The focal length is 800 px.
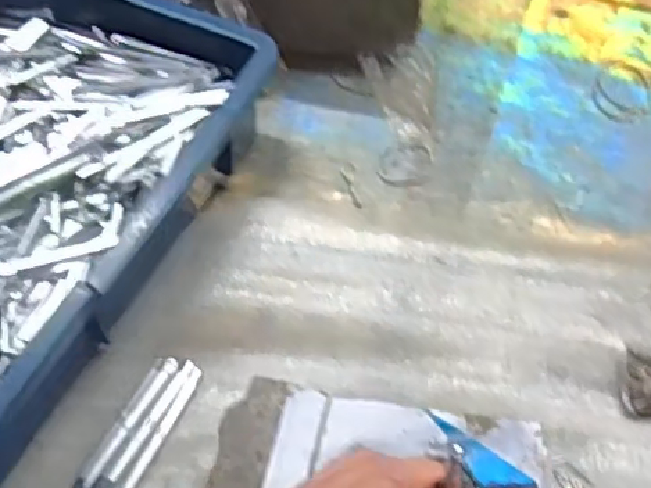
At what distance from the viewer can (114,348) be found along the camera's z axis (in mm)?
472

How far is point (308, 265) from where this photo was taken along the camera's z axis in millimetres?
491

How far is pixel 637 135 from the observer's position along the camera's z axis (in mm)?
565

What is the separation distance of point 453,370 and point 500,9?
1.041 ft

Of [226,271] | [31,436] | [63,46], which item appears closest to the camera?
[31,436]

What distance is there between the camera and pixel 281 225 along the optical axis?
0.503 metres

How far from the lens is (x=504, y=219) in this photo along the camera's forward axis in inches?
20.86

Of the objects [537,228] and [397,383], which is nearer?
[397,383]

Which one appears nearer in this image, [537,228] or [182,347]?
[182,347]

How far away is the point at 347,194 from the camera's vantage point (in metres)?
0.543

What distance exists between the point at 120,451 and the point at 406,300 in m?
0.190

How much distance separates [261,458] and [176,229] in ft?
0.572

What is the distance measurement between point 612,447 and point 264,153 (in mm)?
296

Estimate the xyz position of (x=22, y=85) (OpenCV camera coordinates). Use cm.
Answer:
(-20.4, -10.7, 53.7)

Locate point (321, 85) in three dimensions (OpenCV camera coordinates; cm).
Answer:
(-0.3, -11.7, 60.0)

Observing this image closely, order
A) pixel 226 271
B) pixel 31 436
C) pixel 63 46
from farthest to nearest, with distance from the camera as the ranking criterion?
pixel 63 46 > pixel 226 271 > pixel 31 436

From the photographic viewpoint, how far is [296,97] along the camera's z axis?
595 millimetres

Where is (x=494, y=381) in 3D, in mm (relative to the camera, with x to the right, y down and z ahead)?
(98, 80, 461)

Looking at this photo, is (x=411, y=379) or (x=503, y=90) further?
(x=503, y=90)

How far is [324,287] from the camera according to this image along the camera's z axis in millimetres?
486

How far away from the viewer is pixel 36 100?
20.86 inches

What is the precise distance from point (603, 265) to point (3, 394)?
35.9cm

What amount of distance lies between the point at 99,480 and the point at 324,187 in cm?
24.1
